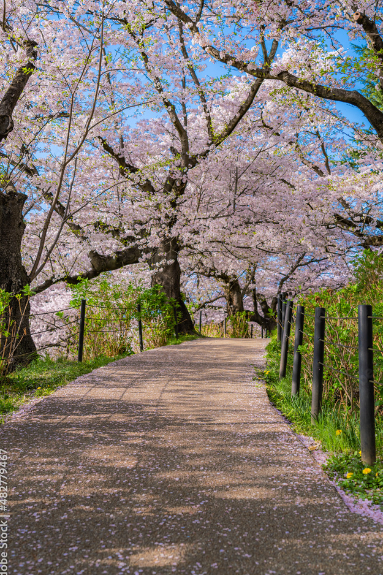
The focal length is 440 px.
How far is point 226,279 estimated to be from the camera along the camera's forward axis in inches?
814

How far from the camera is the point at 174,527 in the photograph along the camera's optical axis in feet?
9.00

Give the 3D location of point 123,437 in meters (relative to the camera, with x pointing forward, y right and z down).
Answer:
(4.40, -0.68, 1.50)

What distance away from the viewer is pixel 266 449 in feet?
13.4

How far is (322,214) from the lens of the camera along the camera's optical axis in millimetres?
16851

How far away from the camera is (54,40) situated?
35.8 ft

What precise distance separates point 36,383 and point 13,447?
266 centimetres

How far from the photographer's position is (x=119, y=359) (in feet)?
30.5

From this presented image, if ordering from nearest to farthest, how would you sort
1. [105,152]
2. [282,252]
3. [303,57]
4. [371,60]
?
[371,60], [303,57], [105,152], [282,252]

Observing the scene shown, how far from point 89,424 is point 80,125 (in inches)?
332

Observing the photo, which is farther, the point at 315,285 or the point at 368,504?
the point at 315,285

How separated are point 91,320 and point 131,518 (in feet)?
23.7

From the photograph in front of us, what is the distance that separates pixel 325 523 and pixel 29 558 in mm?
1803

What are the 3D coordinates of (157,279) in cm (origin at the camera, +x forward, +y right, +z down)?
(1530, -119, -29)

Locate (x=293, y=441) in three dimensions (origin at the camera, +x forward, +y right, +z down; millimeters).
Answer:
(4320, 1007, 1509)

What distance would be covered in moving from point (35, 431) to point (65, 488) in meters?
1.45

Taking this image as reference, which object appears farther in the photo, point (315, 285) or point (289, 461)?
point (315, 285)

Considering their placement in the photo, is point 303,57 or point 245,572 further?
point 303,57

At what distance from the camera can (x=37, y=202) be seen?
14.1 m

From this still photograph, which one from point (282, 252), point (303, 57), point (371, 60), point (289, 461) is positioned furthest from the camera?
point (282, 252)

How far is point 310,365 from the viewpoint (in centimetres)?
594

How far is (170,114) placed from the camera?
1347 centimetres

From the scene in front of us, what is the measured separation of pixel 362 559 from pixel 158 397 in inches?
151
